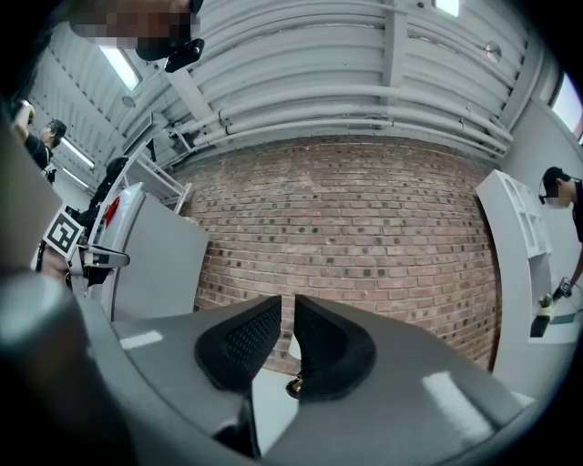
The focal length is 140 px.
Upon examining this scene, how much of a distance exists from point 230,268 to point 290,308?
1.403 feet

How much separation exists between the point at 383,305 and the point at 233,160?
1.628 meters

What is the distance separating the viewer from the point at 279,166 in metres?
1.061

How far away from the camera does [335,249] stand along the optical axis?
0.718m

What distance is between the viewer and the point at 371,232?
0.707m

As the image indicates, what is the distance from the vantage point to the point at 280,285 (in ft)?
2.324

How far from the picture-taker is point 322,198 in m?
0.855

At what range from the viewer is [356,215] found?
765mm

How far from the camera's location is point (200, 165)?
140.0cm

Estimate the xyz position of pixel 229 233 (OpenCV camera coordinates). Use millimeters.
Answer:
(-417, 36, 910)

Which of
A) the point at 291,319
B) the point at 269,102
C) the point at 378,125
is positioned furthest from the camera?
the point at 378,125

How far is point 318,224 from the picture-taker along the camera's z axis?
79.6 cm

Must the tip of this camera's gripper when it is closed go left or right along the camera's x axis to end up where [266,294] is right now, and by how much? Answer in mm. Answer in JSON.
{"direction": "left", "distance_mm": 118}

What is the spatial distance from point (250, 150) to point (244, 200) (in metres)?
0.629

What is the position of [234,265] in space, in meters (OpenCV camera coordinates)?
(-0.341, 0.231, 0.810)

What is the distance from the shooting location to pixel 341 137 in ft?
3.484

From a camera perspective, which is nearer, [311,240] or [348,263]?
[348,263]

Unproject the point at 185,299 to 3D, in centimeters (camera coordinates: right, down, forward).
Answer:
(-59.9, 41.4, 63.3)

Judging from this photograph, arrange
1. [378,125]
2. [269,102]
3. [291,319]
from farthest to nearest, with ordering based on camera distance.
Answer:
[378,125], [269,102], [291,319]

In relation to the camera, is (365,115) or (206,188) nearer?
(365,115)

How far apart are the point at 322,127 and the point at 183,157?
1.678 metres

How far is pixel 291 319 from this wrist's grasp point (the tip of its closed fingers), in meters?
0.664

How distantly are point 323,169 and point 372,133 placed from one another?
2.246ft

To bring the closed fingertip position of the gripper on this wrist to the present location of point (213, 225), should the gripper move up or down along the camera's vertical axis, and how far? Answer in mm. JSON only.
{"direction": "up", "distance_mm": 75}

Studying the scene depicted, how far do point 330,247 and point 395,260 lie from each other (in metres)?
0.367

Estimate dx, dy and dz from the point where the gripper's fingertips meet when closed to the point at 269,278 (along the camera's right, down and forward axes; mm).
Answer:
(-105, 228, 626)
